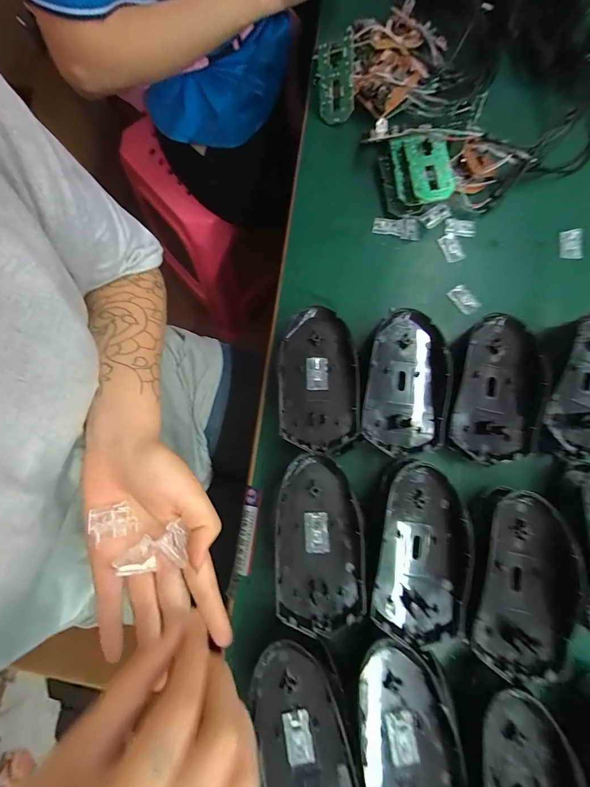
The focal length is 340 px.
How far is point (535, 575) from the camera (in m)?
0.223
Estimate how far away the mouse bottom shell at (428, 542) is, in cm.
23.7
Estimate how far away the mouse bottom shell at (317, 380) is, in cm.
26.8
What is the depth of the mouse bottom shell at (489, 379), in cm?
25.9
